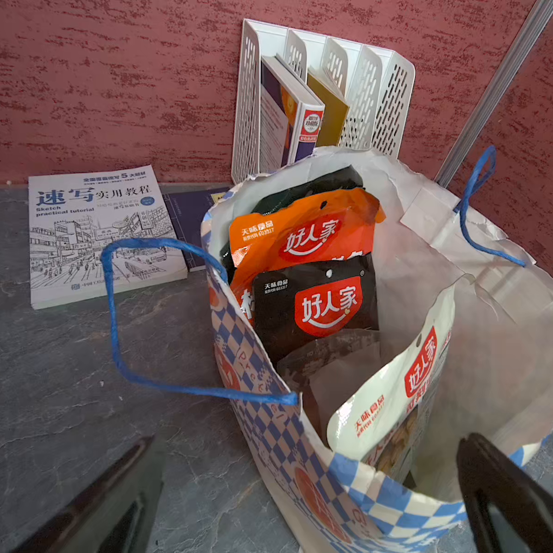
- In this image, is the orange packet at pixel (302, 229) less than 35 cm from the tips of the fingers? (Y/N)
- Y
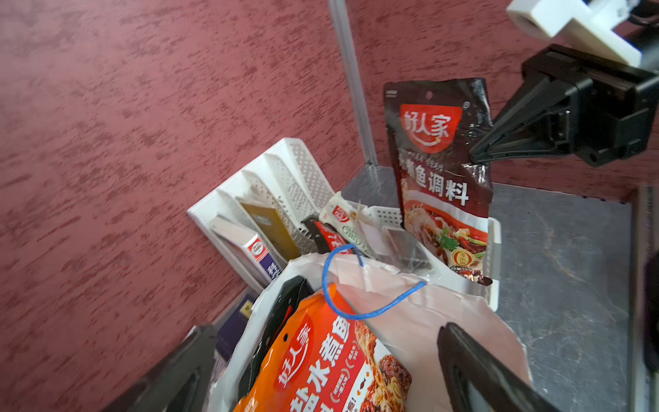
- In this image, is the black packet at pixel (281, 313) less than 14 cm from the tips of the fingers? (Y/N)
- N
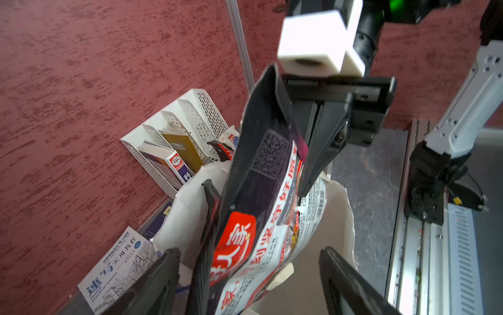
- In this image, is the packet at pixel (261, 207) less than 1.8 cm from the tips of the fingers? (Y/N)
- N
